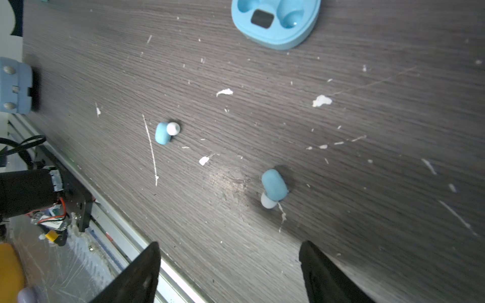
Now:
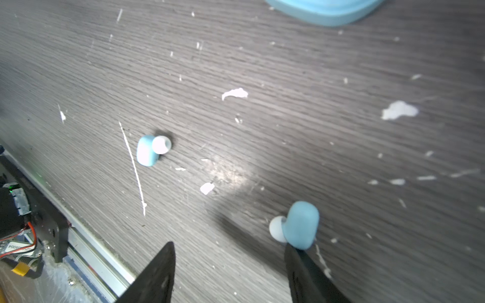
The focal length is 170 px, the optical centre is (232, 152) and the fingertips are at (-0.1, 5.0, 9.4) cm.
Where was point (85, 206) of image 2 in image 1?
[108, 183]
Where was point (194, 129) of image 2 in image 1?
[196, 118]
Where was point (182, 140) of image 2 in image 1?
[188, 125]
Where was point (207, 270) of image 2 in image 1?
[201, 225]
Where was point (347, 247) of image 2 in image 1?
[296, 195]
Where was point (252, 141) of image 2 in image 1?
[235, 124]
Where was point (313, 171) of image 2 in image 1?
[273, 143]
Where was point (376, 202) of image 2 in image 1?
[311, 161]
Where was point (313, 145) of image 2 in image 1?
[273, 125]
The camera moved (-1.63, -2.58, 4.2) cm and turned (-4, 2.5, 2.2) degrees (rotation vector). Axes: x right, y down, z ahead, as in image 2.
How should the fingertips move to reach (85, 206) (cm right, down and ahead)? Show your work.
Same point in image 1: (108, 183)
Lens distortion: small
With the camera's turn undone = (108, 183) rotated by (4, -2.5, -2.2) degrees = (99, 177)
Parallax in y = 177 - 206 = -29 px
Pixels from centre = 177 - 152 = 25 px
Depth = (focal length * move down - pixels from centre * move ahead) / parallax = (170 * (-2.58) - 25 * 4.2) / (-29) = (-438.6 - 105) / (-29) = -543.6 / (-29) = 18.7 cm
Right of the camera ~ -16.2 cm
Down from the camera ~ 5.5 cm
Offset = (right, down, depth) - fingertips = (-16.2, 5.5, 18.7) - (-0.1, 5.0, 9.4) = (-16.1, 0.5, 9.3) cm
Between the fingers? no
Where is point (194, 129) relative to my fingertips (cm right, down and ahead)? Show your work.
Same point in image 1: (196, 118)
Lens distortion: small
With the camera's turn undone = (196, 118) rotated by (4, -2.5, -2.2) degrees = (186, 107)
Parallax in y = 107 - 129 = -22 px
Pixels from centre = 107 - 152 = -45 px
Depth = (focal length * move down - pixels from centre * move ahead) / parallax = (170 * (-2.58) - (-45) * 4.2) / (-22) = (-438.6 - (-189)) / (-22) = -249.6 / (-22) = 11.3 cm
Right of the camera = (x - centre x) * depth / focal length = (194 - 232) * 11.3 / 170 = -2.5 cm
Down from the camera = (y - centre y) * depth / focal length = (129 - 152) * 11.3 / 170 = -1.5 cm
Offset = (right, down, depth) - fingertips = (-2.5, -1.5, 11.3) - (-0.1, 5.0, 9.4) = (-2.4, -6.5, 1.9) cm
Between the fingers? no
